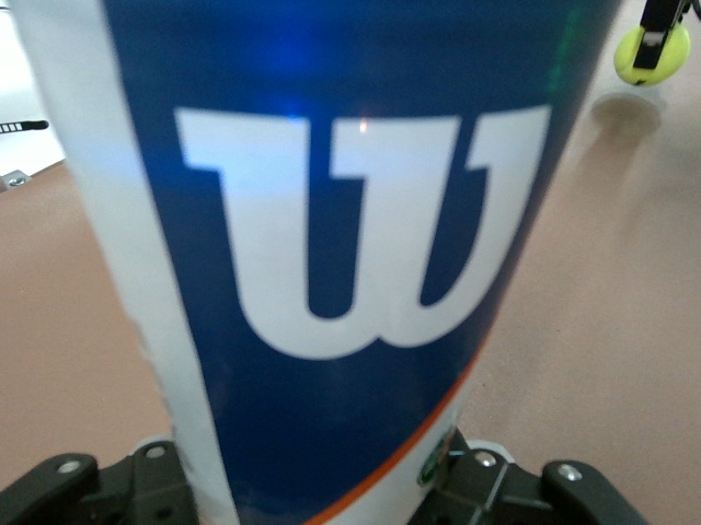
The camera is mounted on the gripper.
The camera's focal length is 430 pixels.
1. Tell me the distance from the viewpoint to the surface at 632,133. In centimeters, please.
41.7 cm
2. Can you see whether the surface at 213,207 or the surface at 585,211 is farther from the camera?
the surface at 585,211
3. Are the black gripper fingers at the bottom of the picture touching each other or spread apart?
Spread apart.
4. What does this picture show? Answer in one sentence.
A close-up of a shiny blue and white container with a large white W logo between two black gripper fingers, with a yellow-green ball at the upper right.
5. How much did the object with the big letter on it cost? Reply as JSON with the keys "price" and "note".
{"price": null, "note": "The photo doesn't show what it cost, so I can't tell."}
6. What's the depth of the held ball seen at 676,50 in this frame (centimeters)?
43.0 cm
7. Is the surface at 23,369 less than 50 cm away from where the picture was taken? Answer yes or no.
yes
